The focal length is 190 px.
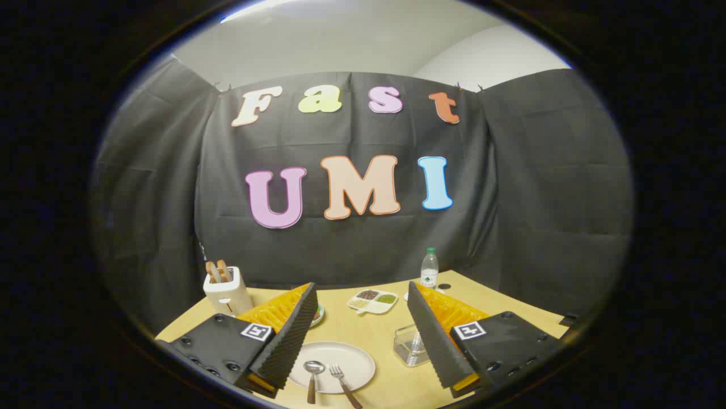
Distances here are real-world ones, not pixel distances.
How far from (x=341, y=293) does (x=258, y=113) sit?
43.08 inches

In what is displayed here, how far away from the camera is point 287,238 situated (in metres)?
0.780

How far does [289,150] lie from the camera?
2.519ft

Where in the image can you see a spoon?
[314,370]

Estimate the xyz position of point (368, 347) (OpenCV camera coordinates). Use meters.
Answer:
(0.004, 0.394, 0.351)

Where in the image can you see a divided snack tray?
(372,300)

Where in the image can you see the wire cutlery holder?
(409, 345)

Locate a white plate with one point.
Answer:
(346, 363)

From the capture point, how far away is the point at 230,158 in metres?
0.712

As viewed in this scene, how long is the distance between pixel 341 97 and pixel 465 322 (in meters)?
1.064

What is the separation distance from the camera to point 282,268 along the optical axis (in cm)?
77.9

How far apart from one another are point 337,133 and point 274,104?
431 mm

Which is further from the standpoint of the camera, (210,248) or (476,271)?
(476,271)

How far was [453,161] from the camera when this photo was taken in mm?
907

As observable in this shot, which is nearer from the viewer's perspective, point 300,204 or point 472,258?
point 300,204

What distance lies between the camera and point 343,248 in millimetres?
825

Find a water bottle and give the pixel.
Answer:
[429,270]

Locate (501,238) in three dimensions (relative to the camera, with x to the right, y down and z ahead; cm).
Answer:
(79.0, 17.6, 87.4)

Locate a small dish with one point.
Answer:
(319,313)

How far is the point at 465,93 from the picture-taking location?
2.943ft

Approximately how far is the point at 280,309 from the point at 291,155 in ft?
2.721

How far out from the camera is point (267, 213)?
0.761 m
